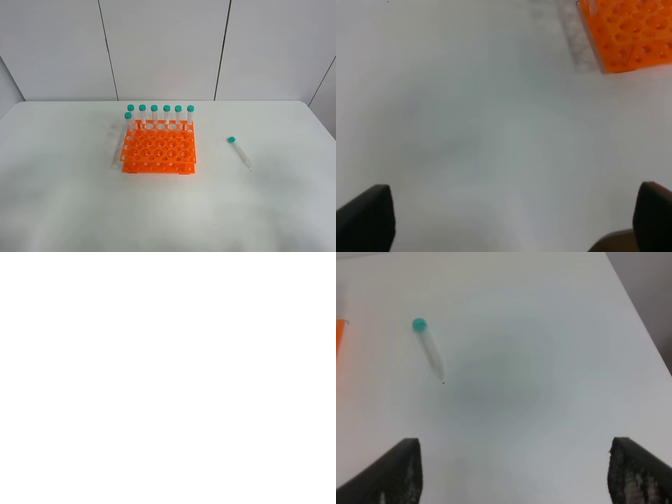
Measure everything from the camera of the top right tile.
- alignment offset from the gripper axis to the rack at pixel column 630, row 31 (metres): right: 0.142, up: 0.032
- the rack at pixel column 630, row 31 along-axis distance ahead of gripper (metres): 0.286
